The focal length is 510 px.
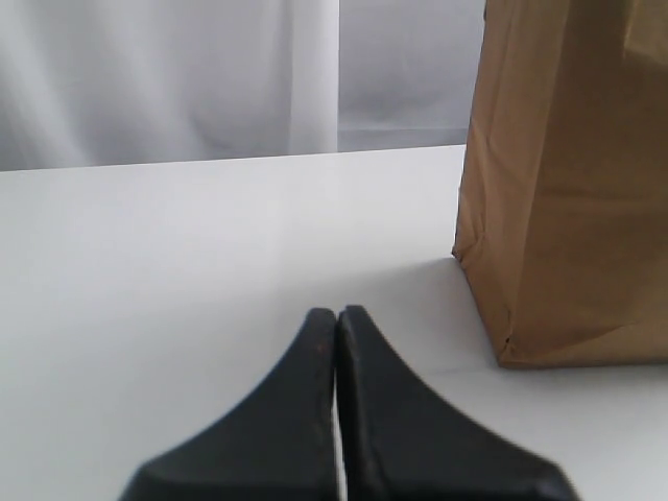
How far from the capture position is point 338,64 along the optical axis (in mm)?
668

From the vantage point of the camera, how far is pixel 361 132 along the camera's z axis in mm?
737

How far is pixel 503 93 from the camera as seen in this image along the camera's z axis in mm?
314

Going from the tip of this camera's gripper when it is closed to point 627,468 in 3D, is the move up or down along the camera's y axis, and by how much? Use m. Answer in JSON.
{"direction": "down", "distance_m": 0.101}

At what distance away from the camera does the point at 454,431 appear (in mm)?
67

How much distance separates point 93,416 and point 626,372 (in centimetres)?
34.5

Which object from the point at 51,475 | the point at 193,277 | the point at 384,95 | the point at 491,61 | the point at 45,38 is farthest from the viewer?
the point at 384,95

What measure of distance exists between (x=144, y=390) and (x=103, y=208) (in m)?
0.269

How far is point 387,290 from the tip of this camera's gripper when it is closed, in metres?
0.304

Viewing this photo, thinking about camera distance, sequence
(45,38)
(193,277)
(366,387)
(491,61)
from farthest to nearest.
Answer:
(45,38) > (193,277) > (491,61) > (366,387)

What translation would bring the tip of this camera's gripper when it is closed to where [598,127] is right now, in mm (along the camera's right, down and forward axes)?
(130, -81, 136)

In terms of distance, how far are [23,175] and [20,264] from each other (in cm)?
19.5

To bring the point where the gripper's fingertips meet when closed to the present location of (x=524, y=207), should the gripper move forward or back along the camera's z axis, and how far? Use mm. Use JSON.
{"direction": "forward", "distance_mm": 173}

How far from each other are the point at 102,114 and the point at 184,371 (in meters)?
0.440

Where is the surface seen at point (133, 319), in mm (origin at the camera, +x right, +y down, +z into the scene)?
(-155, 72, 402)

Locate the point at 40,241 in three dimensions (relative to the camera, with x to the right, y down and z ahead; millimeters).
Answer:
(-282, 14, 502)

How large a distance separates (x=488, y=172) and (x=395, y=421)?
0.969ft

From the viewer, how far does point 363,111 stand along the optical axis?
0.722 m

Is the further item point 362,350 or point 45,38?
point 45,38

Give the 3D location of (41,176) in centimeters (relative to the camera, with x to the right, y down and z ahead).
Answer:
(-34.5, -6.0, 61.5)

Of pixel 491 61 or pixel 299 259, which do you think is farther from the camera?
pixel 299 259

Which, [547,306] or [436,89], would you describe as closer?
[547,306]

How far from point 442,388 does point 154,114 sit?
51.8cm

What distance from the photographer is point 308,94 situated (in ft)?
2.173

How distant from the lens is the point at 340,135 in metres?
0.731

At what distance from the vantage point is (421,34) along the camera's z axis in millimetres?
674

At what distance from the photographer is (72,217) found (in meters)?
0.536
